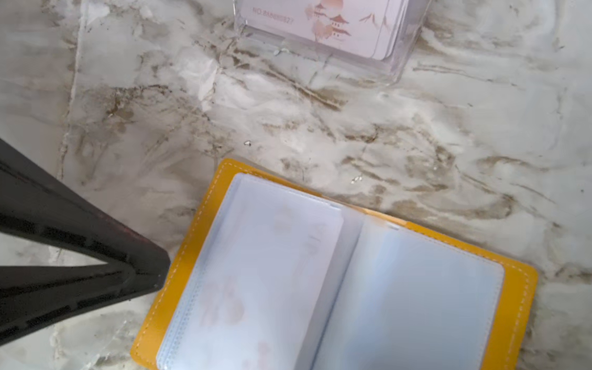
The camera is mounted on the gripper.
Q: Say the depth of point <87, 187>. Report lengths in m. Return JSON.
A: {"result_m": 0.206}
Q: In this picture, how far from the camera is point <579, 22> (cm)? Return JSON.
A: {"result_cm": 19.6}
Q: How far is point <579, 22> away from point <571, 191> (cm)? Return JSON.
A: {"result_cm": 9.3}
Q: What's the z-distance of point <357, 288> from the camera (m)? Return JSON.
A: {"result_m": 0.154}
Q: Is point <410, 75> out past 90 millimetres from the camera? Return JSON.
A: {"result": true}
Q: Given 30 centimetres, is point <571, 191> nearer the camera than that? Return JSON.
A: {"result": true}
